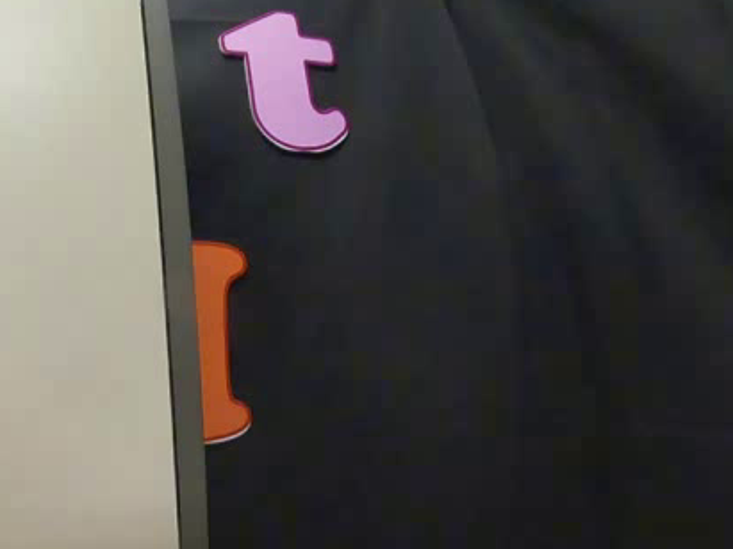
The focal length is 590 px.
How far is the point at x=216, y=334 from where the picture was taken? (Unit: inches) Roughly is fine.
29 inches or so.
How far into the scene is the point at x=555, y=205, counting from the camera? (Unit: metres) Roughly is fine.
It's about 0.97 metres away.
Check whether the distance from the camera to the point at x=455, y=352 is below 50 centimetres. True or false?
false
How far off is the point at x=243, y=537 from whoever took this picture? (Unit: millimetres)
714 millimetres.
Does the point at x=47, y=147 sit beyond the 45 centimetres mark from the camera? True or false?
false
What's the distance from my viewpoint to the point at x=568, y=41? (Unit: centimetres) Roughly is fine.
The camera is 95 centimetres from the point at x=568, y=41.
